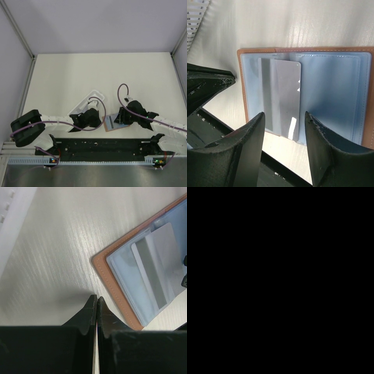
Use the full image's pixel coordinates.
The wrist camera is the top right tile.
Q: how far are the fingertips from the black rail at (277, 172)? No need to be exact.
Answer: 12cm
